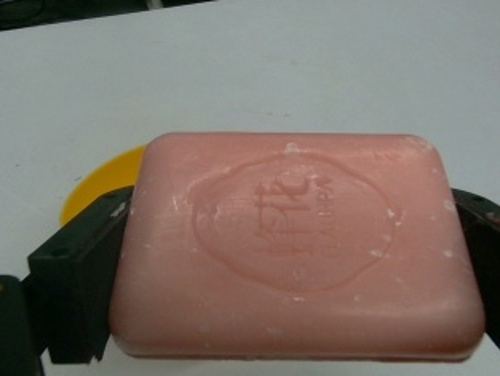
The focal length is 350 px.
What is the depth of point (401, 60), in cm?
33.4
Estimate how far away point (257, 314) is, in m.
0.066
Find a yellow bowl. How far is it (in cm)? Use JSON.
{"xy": [114, 175], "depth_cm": 17.7}
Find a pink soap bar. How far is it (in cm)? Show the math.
Pixel: (296, 255)
Endpoints: (124, 244), (466, 248)
Apparent size = √((466 - 124)² + (248 - 244)²) = 342 px
Actual size ≈ 7.3 cm
Depth = focal length · actual size / apparent size = 350 · 7.3 / 342 = 7.5 cm
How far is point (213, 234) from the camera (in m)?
0.073
